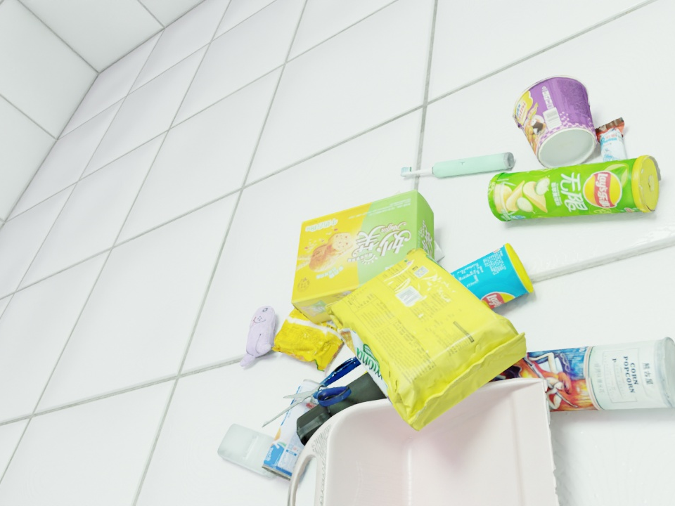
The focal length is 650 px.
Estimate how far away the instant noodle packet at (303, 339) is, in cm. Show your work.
Edges: (279, 328), (337, 353)
Real span ≈ 9.9 cm
Span in pixels = √((337 − 279)² + (353 − 328)²) = 63 px
Distance = focal length × real span / span in pixels = 650 × 9.9 / 63 = 102.1 cm
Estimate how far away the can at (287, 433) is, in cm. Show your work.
Edges: (314, 381), (275, 474)
Real span ≈ 14.2 cm
Span in pixels = √((314 − 275)² + (474 − 381)²) = 101 px
Distance = focal length × real span / span in pixels = 650 × 14.2 / 101 = 91.4 cm
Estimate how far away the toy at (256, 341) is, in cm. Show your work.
Edges: (263, 306), (247, 367)
Real span ≈ 10.9 cm
Span in pixels = √((263 − 247)² + (367 − 306)²) = 63 px
Distance = focal length × real span / span in pixels = 650 × 10.9 / 63 = 112.5 cm
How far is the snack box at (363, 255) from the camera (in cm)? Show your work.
Edges: (291, 299), (433, 214)
Real span ≈ 25.1 cm
Span in pixels = √((433 − 291)² + (299 − 214)²) = 165 px
Distance = focal length × real span / span in pixels = 650 × 25.1 / 165 = 98.9 cm
